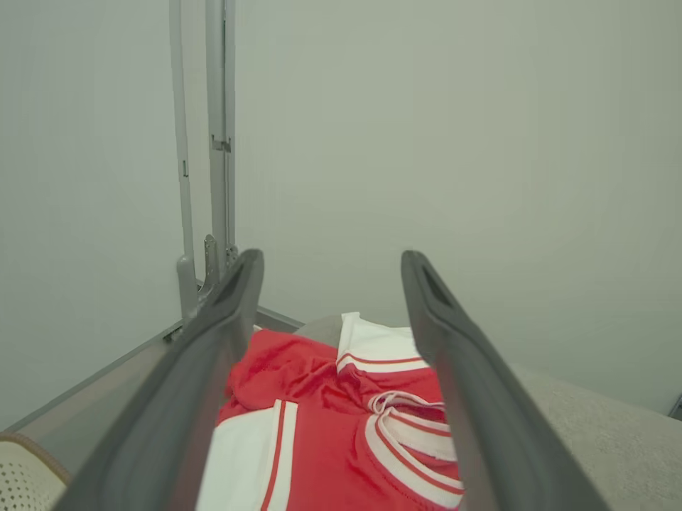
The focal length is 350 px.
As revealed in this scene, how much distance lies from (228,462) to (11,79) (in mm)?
556

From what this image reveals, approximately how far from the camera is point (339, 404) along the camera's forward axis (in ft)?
0.99

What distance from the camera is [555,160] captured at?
1.860 ft

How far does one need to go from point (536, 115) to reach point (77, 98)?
0.72 m

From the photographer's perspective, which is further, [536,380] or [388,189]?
[388,189]

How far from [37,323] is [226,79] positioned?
602 millimetres

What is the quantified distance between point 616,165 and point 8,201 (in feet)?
2.96

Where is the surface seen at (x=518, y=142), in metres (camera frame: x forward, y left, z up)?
(0.579, -0.292, 0.188)

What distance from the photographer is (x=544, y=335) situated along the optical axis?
2.194 feet

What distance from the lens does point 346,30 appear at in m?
0.62

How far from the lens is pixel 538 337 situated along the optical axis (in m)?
0.67

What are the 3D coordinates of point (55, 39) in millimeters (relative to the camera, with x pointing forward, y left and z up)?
(447, 407, 309)

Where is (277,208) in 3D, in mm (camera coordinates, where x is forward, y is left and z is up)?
(822, 152, 114)

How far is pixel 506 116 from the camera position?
0.57 metres

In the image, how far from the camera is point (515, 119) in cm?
57.0

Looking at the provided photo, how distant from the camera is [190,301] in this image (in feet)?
2.77

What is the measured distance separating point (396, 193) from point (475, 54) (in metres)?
0.27

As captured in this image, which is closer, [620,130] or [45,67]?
[45,67]

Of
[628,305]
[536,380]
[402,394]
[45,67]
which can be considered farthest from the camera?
[628,305]

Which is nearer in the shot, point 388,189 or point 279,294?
point 388,189

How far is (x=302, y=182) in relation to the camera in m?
0.77

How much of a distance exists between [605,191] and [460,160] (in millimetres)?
224

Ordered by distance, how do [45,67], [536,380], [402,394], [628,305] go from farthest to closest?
1. [628,305]
2. [45,67]
3. [536,380]
4. [402,394]
